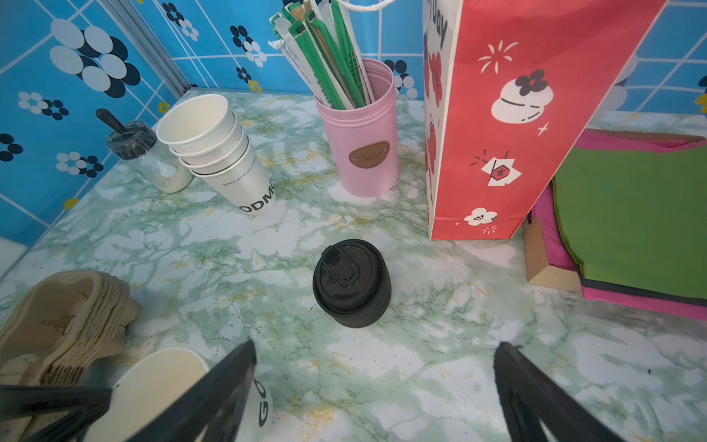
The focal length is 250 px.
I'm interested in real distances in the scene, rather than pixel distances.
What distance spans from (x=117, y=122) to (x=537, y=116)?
0.563 m

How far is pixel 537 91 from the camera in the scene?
0.178 metres

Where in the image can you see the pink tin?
(357, 153)

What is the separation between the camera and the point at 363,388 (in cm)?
27.5

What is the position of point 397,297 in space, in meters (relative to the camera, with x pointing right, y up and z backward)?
(0.032, -0.101, -0.320)

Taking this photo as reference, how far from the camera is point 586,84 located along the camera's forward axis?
0.170 meters

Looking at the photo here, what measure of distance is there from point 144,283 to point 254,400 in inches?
11.64

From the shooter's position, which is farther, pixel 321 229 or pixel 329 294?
pixel 321 229

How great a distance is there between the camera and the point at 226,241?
0.400 m

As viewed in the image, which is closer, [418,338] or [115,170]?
[418,338]

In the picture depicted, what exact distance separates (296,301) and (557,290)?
1.081ft

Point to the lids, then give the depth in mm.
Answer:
[351, 282], 272 mm

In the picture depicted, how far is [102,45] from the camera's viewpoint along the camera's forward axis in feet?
1.818

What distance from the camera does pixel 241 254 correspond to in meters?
0.383

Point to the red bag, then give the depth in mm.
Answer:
(517, 133), 207 mm

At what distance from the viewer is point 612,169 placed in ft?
1.030

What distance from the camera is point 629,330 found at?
27.1 cm

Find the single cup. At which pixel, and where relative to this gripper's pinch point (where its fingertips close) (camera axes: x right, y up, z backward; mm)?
(152, 386), offset (-168, -73, -95)

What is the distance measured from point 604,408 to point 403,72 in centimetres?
56.2

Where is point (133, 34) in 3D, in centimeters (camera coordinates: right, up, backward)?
(-57.9, 40.4, -59.4)

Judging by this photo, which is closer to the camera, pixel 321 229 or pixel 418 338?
pixel 418 338
